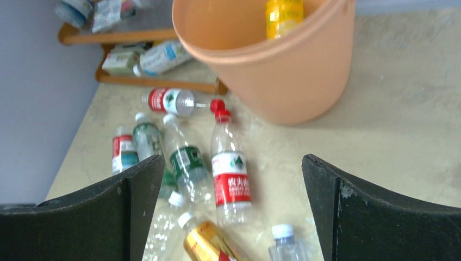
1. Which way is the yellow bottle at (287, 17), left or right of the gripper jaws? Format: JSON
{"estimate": "right"}
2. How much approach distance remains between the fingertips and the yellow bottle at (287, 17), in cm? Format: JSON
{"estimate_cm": 30.8}
